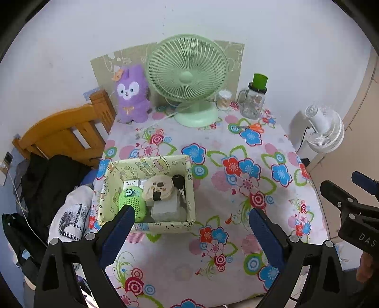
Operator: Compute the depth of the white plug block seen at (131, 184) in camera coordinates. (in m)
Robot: around 0.357 m
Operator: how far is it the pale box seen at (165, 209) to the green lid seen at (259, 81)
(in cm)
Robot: around 49.3 cm
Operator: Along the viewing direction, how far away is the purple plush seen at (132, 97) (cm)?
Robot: around 45.0 cm
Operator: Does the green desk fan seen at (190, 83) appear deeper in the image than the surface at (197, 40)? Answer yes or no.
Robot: yes
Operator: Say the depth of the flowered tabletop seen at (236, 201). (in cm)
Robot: around 35.5 cm
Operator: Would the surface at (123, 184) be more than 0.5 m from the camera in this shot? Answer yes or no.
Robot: no
